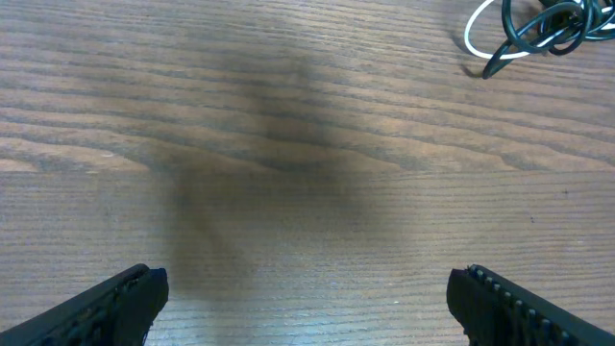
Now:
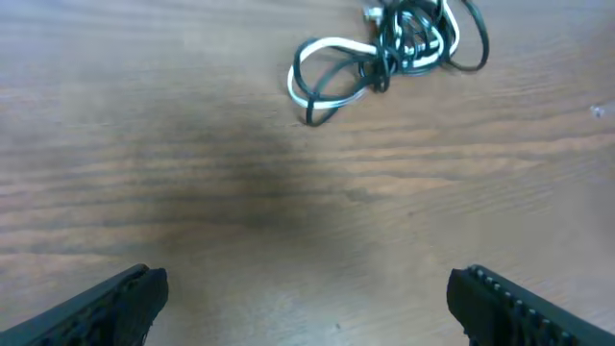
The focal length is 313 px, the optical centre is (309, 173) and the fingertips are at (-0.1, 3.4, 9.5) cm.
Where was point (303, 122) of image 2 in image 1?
[467, 71]
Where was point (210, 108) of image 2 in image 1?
[372, 38]
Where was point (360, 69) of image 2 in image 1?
[540, 24]
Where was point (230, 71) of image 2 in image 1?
[395, 3]
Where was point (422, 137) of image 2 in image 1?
[588, 113]
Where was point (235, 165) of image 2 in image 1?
[393, 101]
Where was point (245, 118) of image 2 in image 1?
[407, 56]
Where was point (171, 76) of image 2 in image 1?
out of view
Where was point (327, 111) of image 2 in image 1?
[501, 64]
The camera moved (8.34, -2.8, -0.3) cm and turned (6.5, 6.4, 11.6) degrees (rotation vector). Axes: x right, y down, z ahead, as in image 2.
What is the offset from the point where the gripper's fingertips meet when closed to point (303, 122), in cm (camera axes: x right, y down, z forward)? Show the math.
Match in image 1: (467, 71)
Lens distortion: small
With the camera's turn undone = (467, 71) rotated by (-6.5, -6.4, -11.6) degrees = (403, 89)
Parallax in x = 403 - 303 = 100 px
Pixels from centre = 403 - 309 = 94 px
Depth = (focal length * move right - pixels from centre * move ahead) / parallax = (313 * 8.34 - 94 * (-0.3)) / 100 = (2610.42 - (-28.2)) / 100 = 2638.62 / 100 = 26.4 cm
Right of the camera = (x - centre x) * depth / focal length = (303 - 309) * 26.4 / 313 = -0.5 cm
Down from the camera = (y - centre y) * depth / focal length = (122 - 173) * 26.4 / 313 = -4.3 cm
From the fingertips = (right, down, depth) - fingertips = (-0.5, -4.3, 26.4) - (-0.1, 3.4, 9.5) = (-0.4, -7.7, 16.9) cm
Between the fingers? no
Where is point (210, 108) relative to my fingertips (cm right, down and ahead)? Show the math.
Match in image 1: (372, 38)
Lens distortion: small
With the camera's turn undone = (372, 38) rotated by (-6.5, -6.4, -11.6) degrees = (311, 74)
Parallax in x = 311 - 210 = 101 px
Pixels from centre = 311 - 309 = 2 px
Depth = (focal length * move right - pixels from centre * move ahead) / parallax = (313 * 8.34 - 2 * (-0.3)) / 101 = (2610.42 - (-0.6)) / 101 = 2611.02 / 101 = 25.9 cm
Right of the camera = (x - centre x) * depth / focal length = (210 - 309) * 25.9 / 313 = -8.2 cm
Down from the camera = (y - centre y) * depth / focal length = (108 - 173) * 25.9 / 313 = -5.4 cm
From the fingertips = (right, down, depth) - fingertips = (-8.2, -5.4, 25.9) - (-0.1, 3.4, 9.5) = (-8.1, -8.8, 16.4) cm
Between the fingers? no
